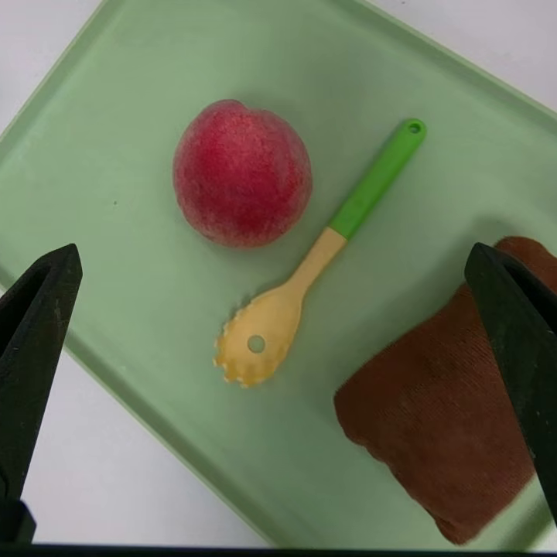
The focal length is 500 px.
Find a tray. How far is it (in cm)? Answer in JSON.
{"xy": [101, 155], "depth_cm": 32.3}
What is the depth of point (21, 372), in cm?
8.4
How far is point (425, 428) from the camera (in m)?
0.209
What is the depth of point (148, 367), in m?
0.300
